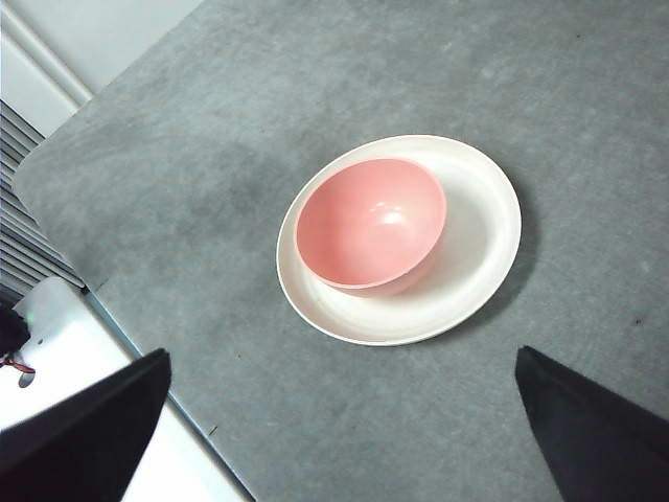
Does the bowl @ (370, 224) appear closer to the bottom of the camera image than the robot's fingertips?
no
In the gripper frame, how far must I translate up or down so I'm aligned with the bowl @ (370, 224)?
5.5 centimetres down
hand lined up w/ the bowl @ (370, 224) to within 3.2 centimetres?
no
